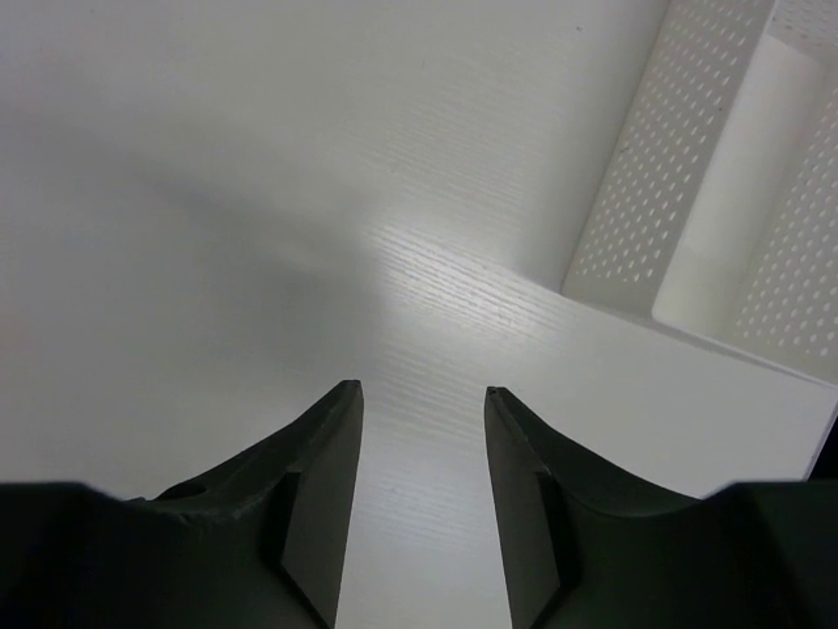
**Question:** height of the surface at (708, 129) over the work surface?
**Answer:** 8.7 centimetres

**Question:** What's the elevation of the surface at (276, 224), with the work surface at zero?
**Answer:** 0.0 centimetres

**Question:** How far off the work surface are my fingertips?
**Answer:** 16.2 centimetres

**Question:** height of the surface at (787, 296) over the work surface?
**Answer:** 3.8 centimetres

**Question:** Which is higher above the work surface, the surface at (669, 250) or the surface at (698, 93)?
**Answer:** The surface at (669, 250)

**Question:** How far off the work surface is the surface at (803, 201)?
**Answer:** 2.2 centimetres

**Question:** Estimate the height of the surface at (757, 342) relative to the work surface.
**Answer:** 3.0 centimetres

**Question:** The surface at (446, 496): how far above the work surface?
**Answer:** 0.0 centimetres

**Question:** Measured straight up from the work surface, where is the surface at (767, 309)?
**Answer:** 2.8 centimetres

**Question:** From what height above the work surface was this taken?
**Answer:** 30.4 centimetres

